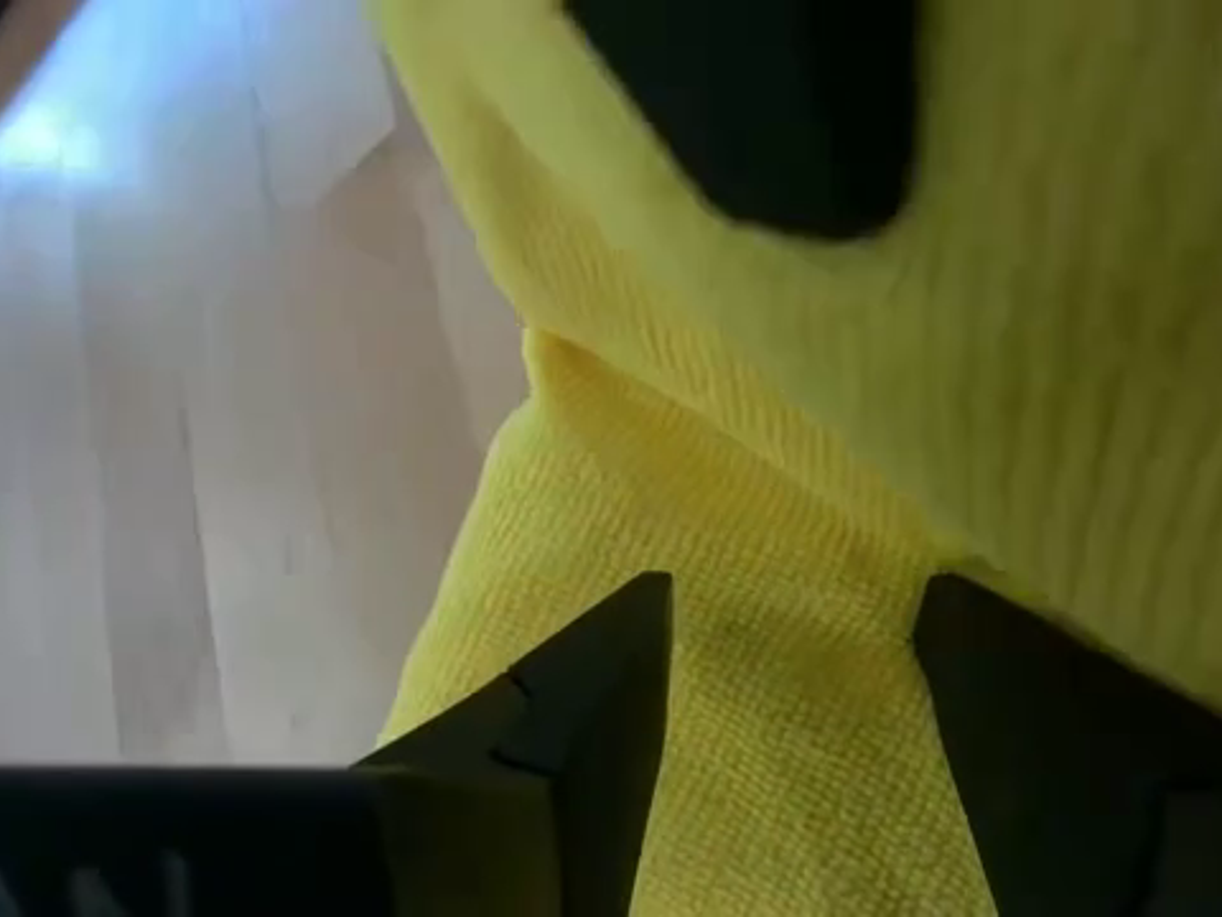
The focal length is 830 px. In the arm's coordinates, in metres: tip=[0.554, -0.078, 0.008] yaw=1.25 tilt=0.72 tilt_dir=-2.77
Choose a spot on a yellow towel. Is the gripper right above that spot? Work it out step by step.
Yellow towel: at (785, 739)
Spot straight below the gripper: (833, 609)
Offset right in the picture ≈ -0.007 m
Offset up in the picture ≈ -0.018 m
Picture right, in the arm's axes = (cos(yaw), sin(yaw)) = (cos(1.25), sin(1.25)) = (0.315, 0.949)
Picture up, in the arm's axes = (-sin(yaw), cos(yaw)) = (-0.949, 0.315)
Move = offset right × picture right + offset up × picture up = -0.007 × (0.315, 0.949) + (-0.018) × (-0.949, 0.315) = (0.015, -0.012) m
Goal = tip + move = (0.554, -0.078) + (0.015, -0.012) = (0.569, -0.090) m
Length of the move = √(0.015² + (-0.012)²) = 0.019 m
Lined up (within 0.02 m)? 0.019 < 0.02, so yes
